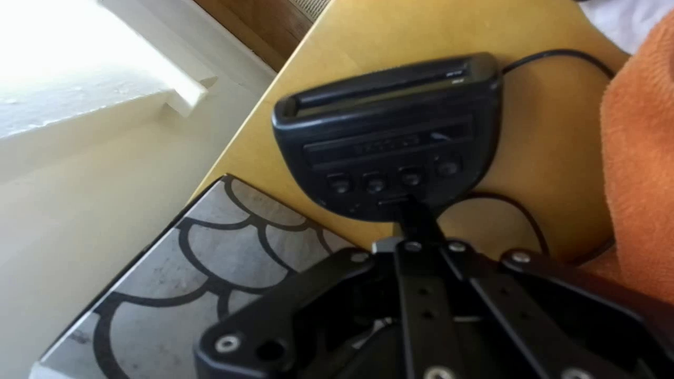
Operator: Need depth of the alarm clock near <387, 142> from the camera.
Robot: roughly 0.156 metres
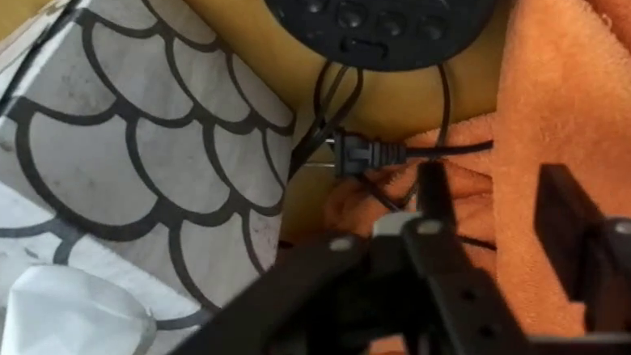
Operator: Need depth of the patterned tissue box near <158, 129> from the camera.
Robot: roughly 0.221 metres
